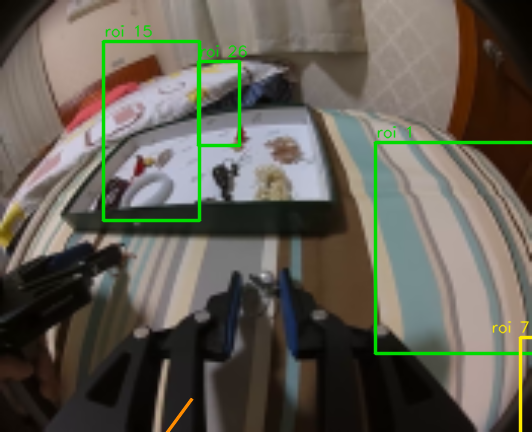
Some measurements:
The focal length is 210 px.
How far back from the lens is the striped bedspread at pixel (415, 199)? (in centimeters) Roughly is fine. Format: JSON {"estimate_cm": 16}
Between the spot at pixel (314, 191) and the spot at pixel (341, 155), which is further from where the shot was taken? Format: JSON {"estimate": "spot at pixel (341, 155)"}
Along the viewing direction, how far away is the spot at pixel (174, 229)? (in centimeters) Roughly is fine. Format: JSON {"estimate_cm": 16}
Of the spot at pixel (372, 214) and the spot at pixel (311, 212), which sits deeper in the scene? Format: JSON {"estimate": "spot at pixel (372, 214)"}
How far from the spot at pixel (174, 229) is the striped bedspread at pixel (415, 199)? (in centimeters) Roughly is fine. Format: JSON {"estimate_cm": 23}
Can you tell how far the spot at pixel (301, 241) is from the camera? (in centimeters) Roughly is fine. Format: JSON {"estimate_cm": 15}
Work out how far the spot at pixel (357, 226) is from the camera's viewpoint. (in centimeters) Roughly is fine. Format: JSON {"estimate_cm": 15}
